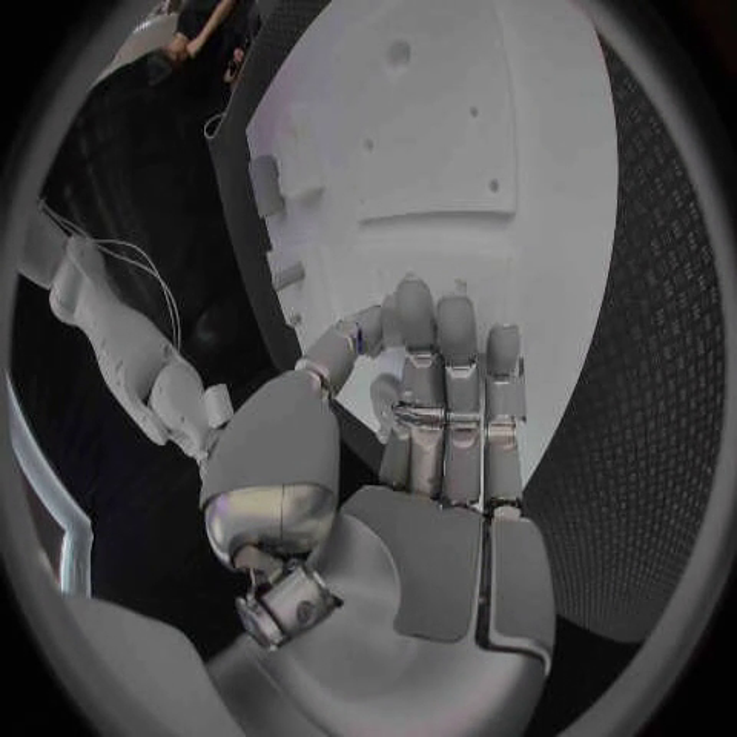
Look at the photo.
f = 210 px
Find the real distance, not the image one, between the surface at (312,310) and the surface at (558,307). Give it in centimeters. 24.8 cm
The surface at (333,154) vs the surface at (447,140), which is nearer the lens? the surface at (447,140)
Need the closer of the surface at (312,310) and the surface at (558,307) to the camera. the surface at (558,307)
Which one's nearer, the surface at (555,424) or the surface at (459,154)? the surface at (459,154)
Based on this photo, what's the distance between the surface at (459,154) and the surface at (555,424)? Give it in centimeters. 14.4 cm
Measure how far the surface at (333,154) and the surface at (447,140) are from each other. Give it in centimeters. 10.3 cm
